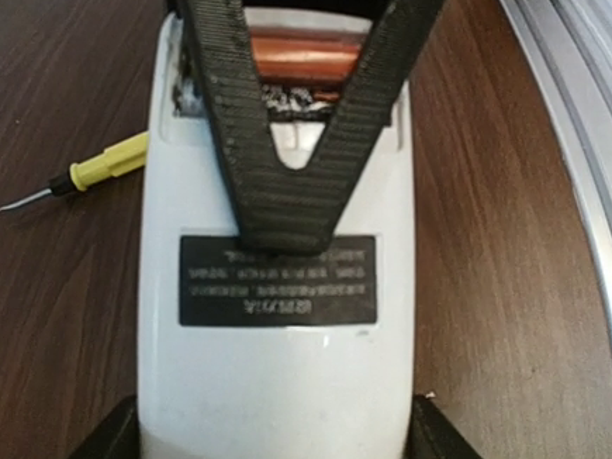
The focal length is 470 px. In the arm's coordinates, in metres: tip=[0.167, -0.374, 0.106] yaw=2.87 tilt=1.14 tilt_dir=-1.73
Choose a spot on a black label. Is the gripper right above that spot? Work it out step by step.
Black label: pixel (232, 287)
Spot straight below the gripper: (272, 421)
Error right in the picture ≈ 0.000 m
Error up in the picture ≈ 0.019 m
Picture right, in the arm's axes = (cos(yaw), sin(yaw)) = (cos(2.87), sin(2.87)) = (-0.963, 0.268)
Picture up, in the arm's axes = (-sin(yaw), cos(yaw)) = (-0.268, -0.963)
Move = error right * picture right + error up * picture up = 0.000 * (-0.963, 0.268) + 0.019 * (-0.268, -0.963) = (-0.005, -0.018) m
New position = tip + move = (0.167, -0.374) + (-0.005, -0.018) = (0.162, -0.392) m
Distance to move = sqrt((-0.005)^2 + (-0.018)^2) = 0.019 m
Lined up (within 0.02 m)? 0.019 < 0.02, so yes
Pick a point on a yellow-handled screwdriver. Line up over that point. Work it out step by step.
Yellow-handled screwdriver: pixel (123, 158)
Spot straight below the gripper: (272, 421)
Error right in the picture ≈ -0.116 m
Error up in the picture ≈ 0.173 m
Picture right, in the arm's axes = (cos(yaw), sin(yaw)) = (cos(2.87), sin(2.87)) = (-0.963, 0.268)
Picture up, in the arm's axes = (-sin(yaw), cos(yaw)) = (-0.268, -0.963)
Move = error right * picture right + error up * picture up = -0.116 * (-0.963, 0.268) + 0.173 * (-0.268, -0.963) = (0.065, -0.198) m
New position = tip + move = (0.167, -0.374) + (0.065, -0.198) = (0.232, -0.572) m
Distance to move = sqrt(0.065^2 + (-0.198)^2) = 0.208 m
Lined up before the move (within 0.02 m)? 0.208 >= 0.02, so no
